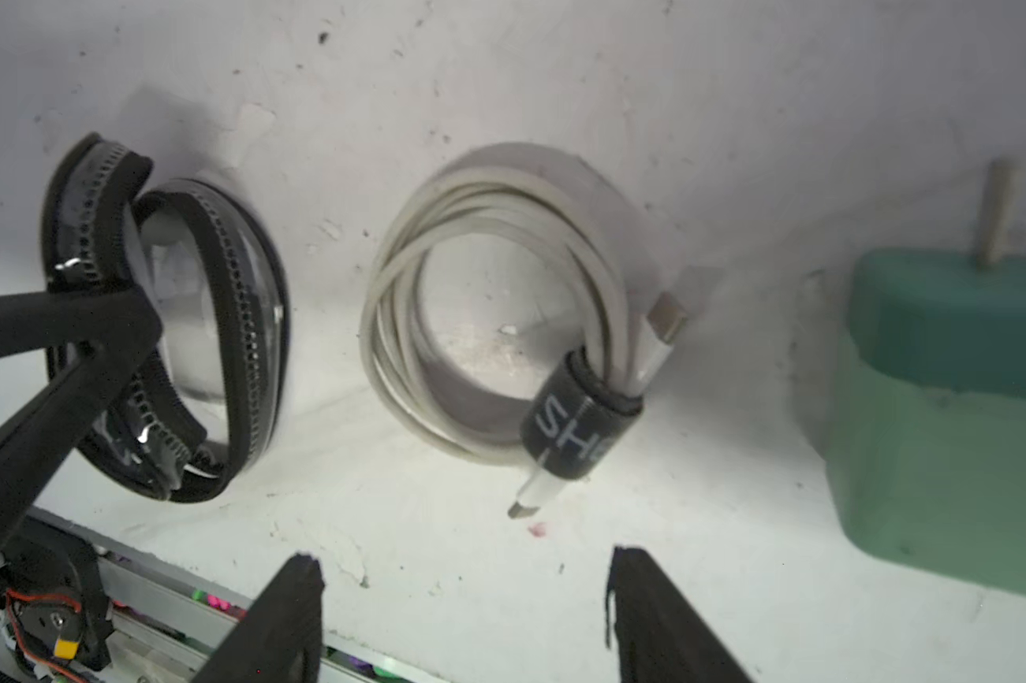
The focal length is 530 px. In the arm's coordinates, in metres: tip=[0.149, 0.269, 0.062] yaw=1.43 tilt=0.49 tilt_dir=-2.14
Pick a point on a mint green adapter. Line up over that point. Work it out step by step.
Mint green adapter: at (1024, 432)
Spot straight below the gripper: (531, 469)
Offset right in the picture ≈ 0.076 m
Offset up in the picture ≈ 0.036 m
Picture right, in the arm's axes = (cos(yaw), sin(yaw)) = (cos(1.43), sin(1.43)) = (0.140, 0.990)
Picture up, in the arm's axes = (-sin(yaw), cos(yaw)) = (-0.990, 0.140)
Move = offset right × picture right + offset up × picture up = 0.076 × (0.140, 0.990) + 0.036 × (-0.990, 0.140) = (-0.025, 0.080) m
Target = tip + move = (0.149, 0.269) + (-0.025, 0.080) = (0.124, 0.349) m
Distance to move = √((-0.025)² + 0.080²) = 0.084 m
Lined up to begin with (within 0.02 m)? 0.084 ≥ 0.02, so no
